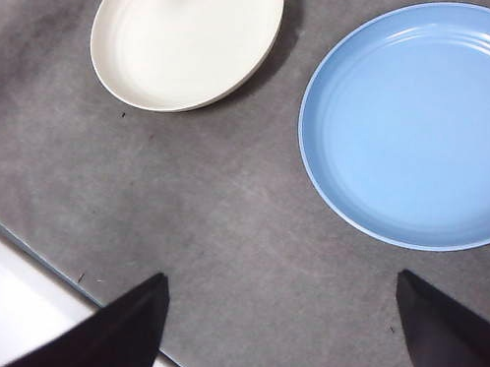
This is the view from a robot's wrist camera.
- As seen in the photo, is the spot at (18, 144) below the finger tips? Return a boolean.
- False.
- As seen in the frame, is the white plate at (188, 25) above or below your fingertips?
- Above.
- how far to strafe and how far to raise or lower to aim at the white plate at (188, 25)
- Left 0.094m, then up 0.055m.
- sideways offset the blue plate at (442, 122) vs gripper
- Right 0.124m.
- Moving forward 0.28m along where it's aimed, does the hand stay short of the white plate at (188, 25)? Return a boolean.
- True
